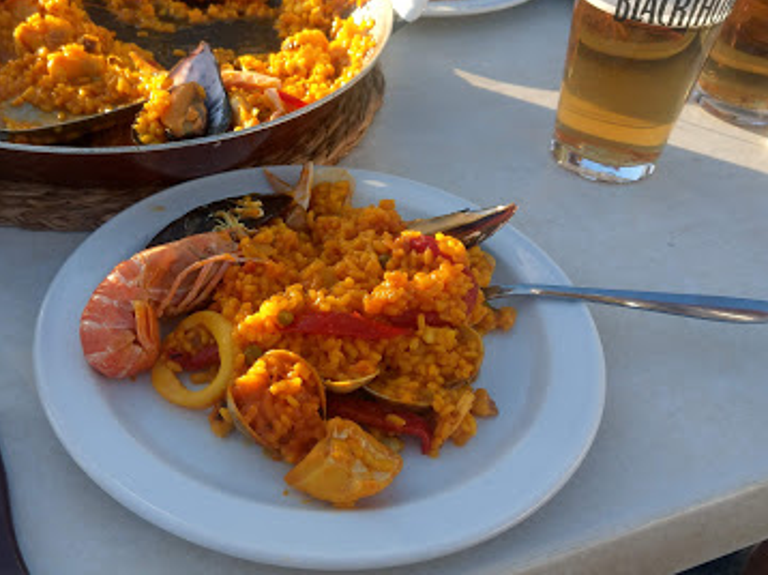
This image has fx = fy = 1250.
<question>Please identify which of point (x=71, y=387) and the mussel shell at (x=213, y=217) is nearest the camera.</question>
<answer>Point (x=71, y=387)</answer>
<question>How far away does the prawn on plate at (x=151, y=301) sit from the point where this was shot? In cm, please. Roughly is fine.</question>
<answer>50 centimetres</answer>
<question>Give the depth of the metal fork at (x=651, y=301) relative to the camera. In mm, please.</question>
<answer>524 millimetres</answer>
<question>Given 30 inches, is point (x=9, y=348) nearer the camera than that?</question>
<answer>Yep</answer>
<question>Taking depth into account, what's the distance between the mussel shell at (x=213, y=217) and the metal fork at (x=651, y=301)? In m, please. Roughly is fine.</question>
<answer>0.19 metres</answer>
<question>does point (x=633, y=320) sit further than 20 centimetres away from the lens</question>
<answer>Yep</answer>
